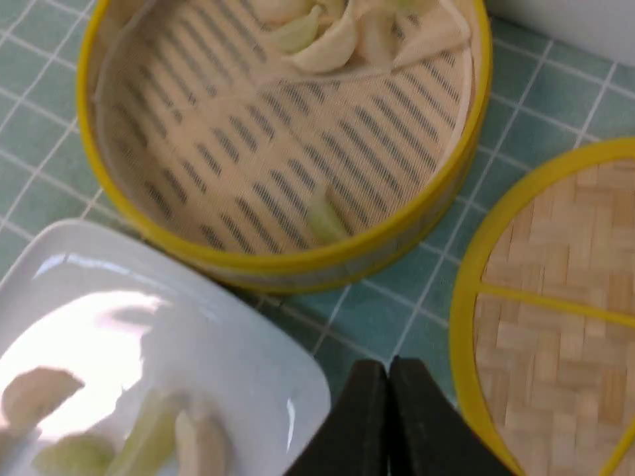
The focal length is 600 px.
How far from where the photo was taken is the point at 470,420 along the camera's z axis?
344 millimetres

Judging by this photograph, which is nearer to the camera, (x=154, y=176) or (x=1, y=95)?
(x=154, y=176)

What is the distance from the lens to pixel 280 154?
0.40 metres

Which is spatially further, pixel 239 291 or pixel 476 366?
pixel 239 291

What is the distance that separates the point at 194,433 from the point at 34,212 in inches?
8.06

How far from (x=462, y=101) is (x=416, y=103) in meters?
0.04

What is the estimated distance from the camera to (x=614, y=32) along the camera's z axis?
39.0 cm

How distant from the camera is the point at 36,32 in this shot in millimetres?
499

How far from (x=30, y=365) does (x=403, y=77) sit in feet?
1.01

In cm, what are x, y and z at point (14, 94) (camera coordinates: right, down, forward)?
(-23.0, -11.0, 48.3)

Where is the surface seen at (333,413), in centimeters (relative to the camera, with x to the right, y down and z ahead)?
(0.2, 2.7, 9.2)

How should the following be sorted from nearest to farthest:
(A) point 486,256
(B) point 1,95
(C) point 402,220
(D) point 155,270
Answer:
1. (C) point 402,220
2. (A) point 486,256
3. (D) point 155,270
4. (B) point 1,95

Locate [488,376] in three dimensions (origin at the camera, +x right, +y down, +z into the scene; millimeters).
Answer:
(101, 82, 348)

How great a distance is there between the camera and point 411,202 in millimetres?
334

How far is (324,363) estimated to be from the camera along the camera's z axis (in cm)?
38.3

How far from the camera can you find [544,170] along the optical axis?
38.3 cm

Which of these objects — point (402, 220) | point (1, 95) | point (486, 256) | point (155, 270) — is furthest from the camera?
point (1, 95)

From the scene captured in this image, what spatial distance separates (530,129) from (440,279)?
0.410ft

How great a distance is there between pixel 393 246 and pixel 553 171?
12.0cm

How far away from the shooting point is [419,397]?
0.10 meters

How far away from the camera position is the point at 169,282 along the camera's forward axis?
407 mm

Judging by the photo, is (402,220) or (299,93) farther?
(299,93)

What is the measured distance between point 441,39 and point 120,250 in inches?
10.15
